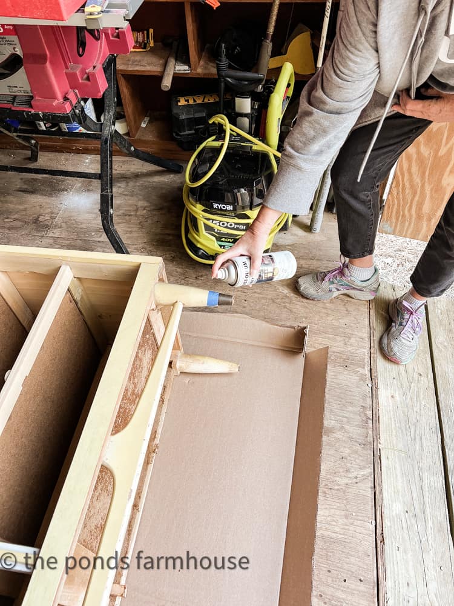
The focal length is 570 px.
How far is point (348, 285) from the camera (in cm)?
176.6
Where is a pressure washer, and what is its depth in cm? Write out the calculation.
Position in the image: (235, 164)
Edges: (204, 262), (286, 62)
Size in pixels = √((286 - 204)² + (262 - 62)²) = 216 px
Real size ≈ 66.4 cm
Depth = focal length × real size / size in pixels = 570 × 66.4 / 216 = 175.2 cm
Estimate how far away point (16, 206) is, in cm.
213.3
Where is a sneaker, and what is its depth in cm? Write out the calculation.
Position in the image: (337, 284)
Edges: (296, 285), (379, 284)
Size in pixels = √((379 - 296)² + (285 - 284)²) = 83 px
Real size ≈ 25.6 cm
Depth = focal length × real size / size in pixels = 570 × 25.6 / 83 = 175.8 cm
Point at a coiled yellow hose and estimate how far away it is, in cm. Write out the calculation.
Position in the image: (205, 178)
Edges: (205, 263), (235, 127)
Size in pixels = √((235 - 205)² + (263 - 127)²) = 139 px
Real size ≈ 42.9 cm
Depth = focal length × real size / size in pixels = 570 × 42.9 / 139 = 175.9 cm
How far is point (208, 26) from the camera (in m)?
2.086
